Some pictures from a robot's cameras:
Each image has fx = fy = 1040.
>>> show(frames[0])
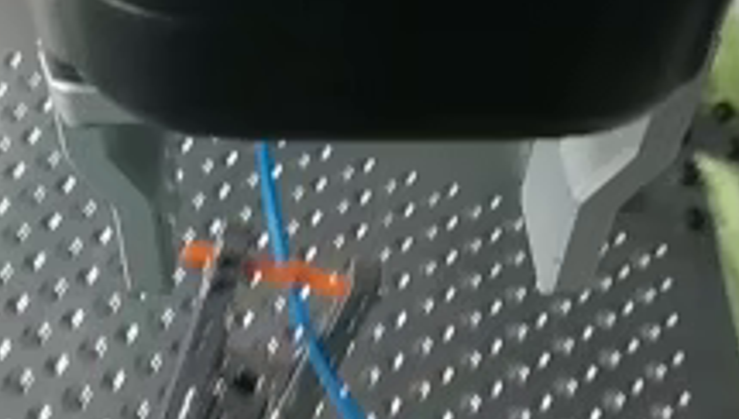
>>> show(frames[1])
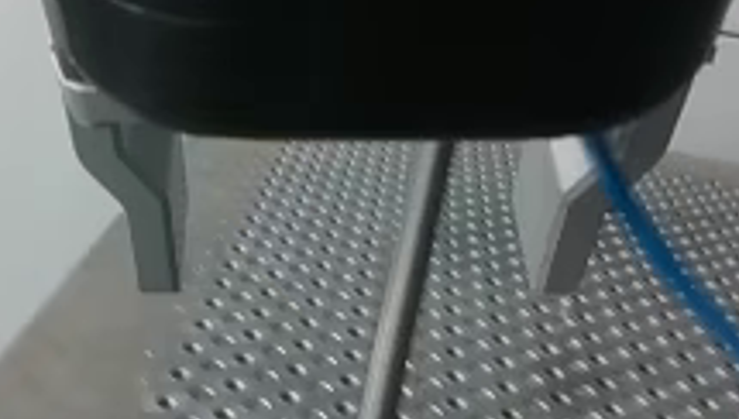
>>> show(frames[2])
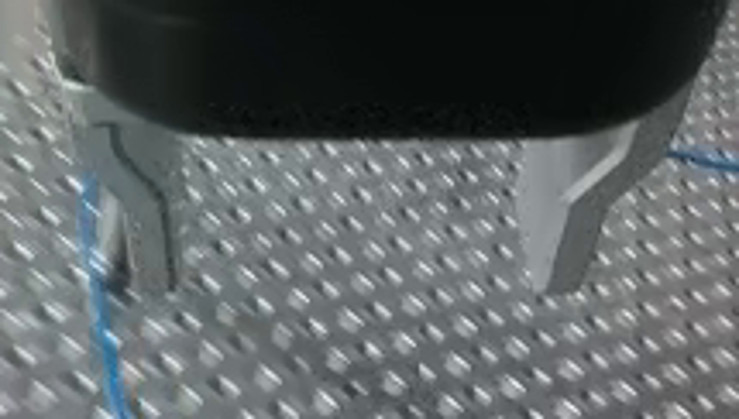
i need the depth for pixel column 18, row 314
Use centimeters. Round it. Approximately 32 cm.
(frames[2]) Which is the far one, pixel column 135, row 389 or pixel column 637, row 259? Pixel column 637, row 259.
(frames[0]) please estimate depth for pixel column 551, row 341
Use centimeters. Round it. Approximately 43 cm.
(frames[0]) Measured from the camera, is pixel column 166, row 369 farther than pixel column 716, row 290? No.
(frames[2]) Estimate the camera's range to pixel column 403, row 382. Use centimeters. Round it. Approximately 35 cm.
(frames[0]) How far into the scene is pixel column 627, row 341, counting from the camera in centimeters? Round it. Approximately 44 cm.
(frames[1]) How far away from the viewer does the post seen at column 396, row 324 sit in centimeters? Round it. Approximately 32 cm.
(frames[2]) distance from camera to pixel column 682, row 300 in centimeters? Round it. Approximately 43 cm.
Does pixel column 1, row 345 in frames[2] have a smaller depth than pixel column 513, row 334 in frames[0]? Yes.
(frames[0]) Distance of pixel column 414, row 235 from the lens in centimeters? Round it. Approximately 44 cm.
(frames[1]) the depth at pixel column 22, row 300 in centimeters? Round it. Approximately 138 cm.
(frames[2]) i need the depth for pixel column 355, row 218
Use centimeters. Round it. Approximately 41 cm.
